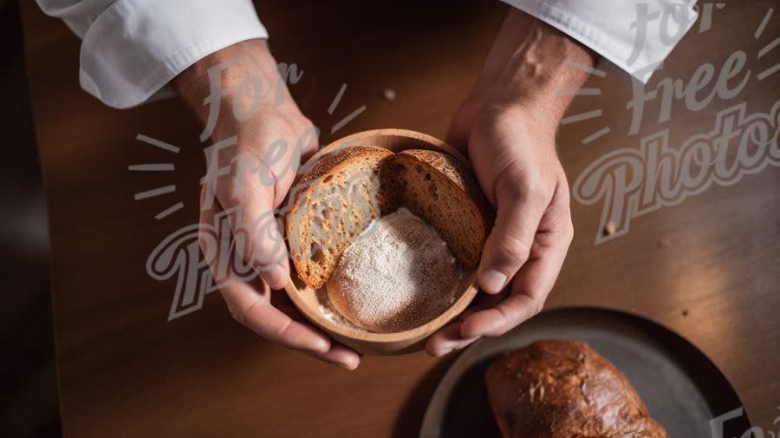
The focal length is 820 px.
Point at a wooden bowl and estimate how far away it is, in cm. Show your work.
Location: (350, 330)
Edges: (371, 353), (393, 129)
Size in the image = √((393 - 371)² + (353 - 129)²) = 225 px
Physical size ≈ 13.5 cm
Distance = focal length · physical size / size in the image = 820 · 13.5 / 225 = 49.2 cm
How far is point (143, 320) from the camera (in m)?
0.61
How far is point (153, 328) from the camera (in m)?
0.61
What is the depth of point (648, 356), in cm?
59.3
